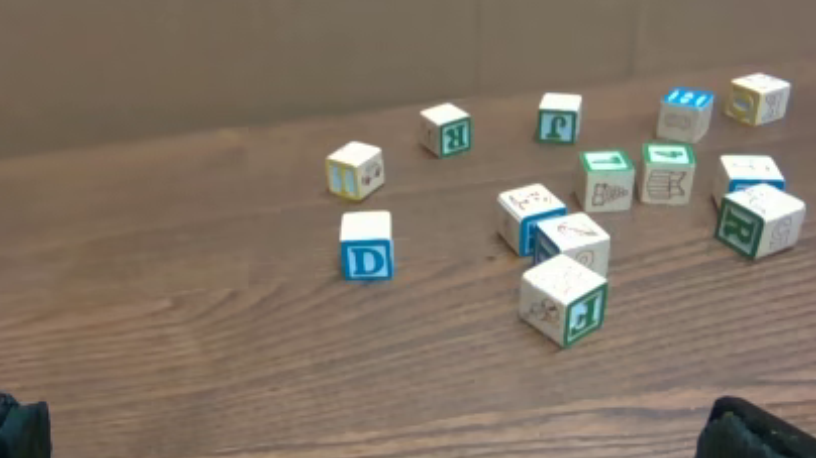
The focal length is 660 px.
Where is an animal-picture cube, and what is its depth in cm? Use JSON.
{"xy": [528, 202], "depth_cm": 39.5}
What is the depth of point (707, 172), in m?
0.453
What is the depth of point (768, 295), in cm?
34.1
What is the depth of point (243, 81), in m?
0.623
